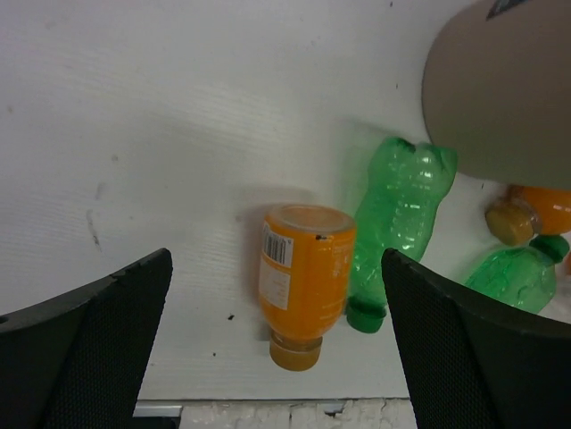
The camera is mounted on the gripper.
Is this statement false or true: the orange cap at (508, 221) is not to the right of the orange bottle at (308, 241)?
false
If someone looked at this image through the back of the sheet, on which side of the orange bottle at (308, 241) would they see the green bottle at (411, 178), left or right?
left
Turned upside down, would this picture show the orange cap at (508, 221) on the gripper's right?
no
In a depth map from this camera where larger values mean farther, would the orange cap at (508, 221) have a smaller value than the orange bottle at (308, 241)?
no
